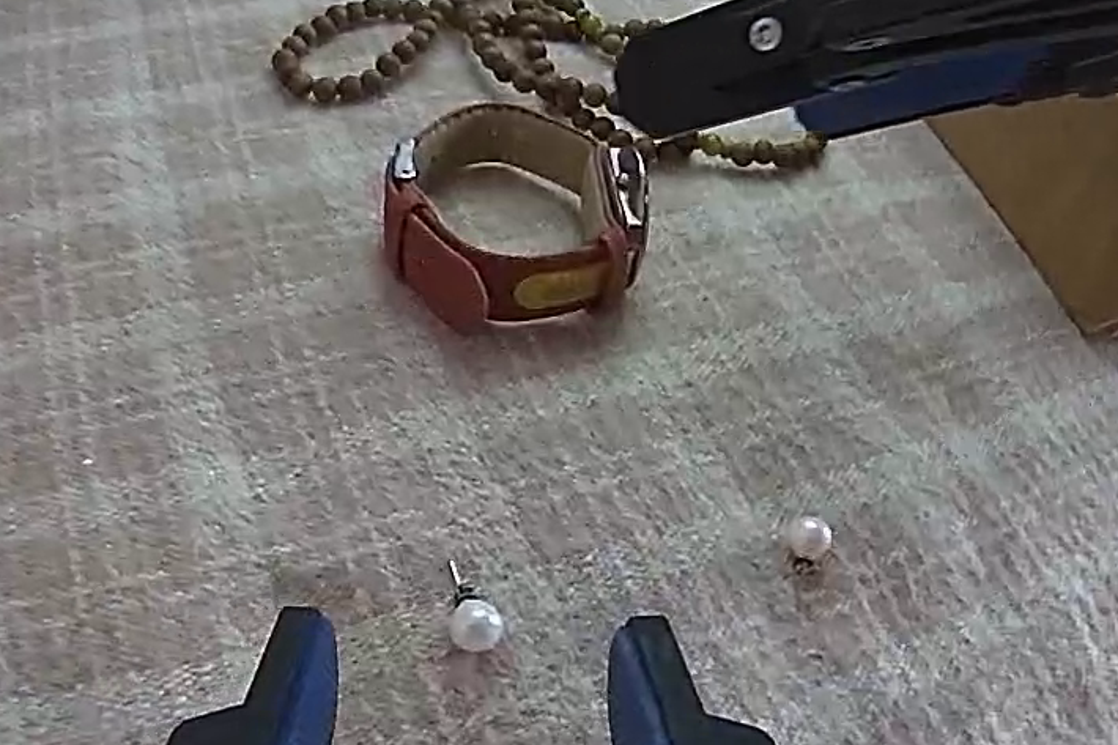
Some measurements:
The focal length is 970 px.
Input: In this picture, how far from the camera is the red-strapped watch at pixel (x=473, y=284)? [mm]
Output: 196 millimetres.
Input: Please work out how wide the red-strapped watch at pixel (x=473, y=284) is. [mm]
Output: 56 millimetres.
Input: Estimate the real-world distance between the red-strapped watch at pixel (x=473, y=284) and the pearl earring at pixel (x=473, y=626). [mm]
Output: 71 millimetres.
